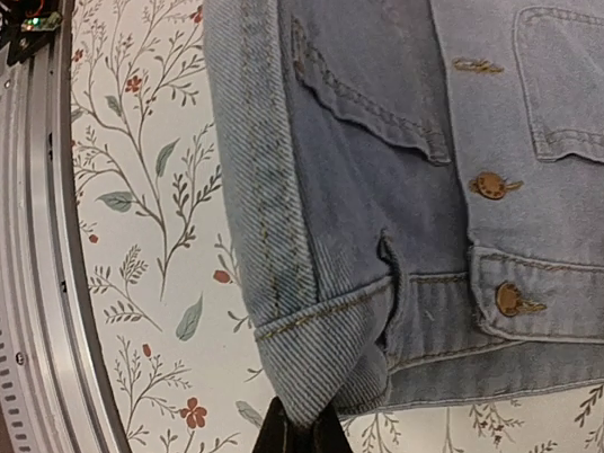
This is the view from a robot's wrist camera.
In the actual world, the hem seen at (323,397) is how far from the point at (479,284)? Reply in plain English.

Around 4.7 inches, point to point.

Of the hem seen at (323,397) and the point at (490,277), which sits deeper in the scene? Reply in plain English.

That would be the point at (490,277).

Say the depth of the point at (200,371). Reply in plain English.

Approximately 8.3 inches.

Find the distance between the point at (200,371) and the point at (551,150). Reply in plain English.

Best guess: 9.3 inches.

what is distance of the point at (551,150) to the camera
Reply in plain English.

7.1 inches, roughly.

